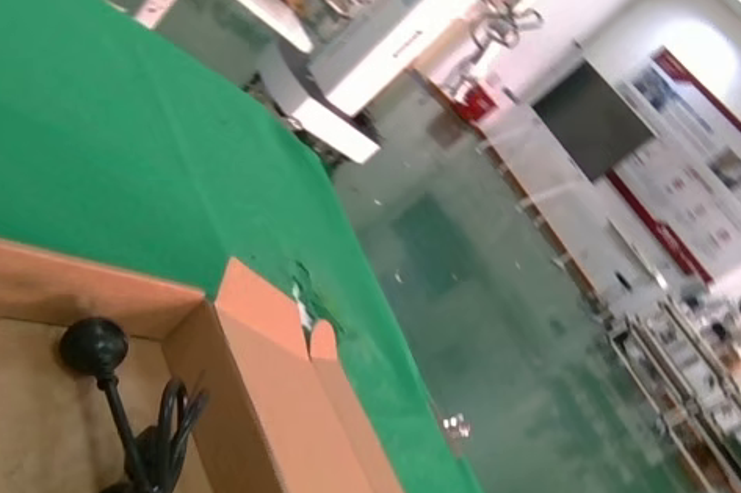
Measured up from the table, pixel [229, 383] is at 0.042 m.
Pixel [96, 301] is 0.029 m above the table.
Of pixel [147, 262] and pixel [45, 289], pixel [147, 262] is lower.
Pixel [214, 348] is 0.041 m above the table.
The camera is 0.278 m above the table.
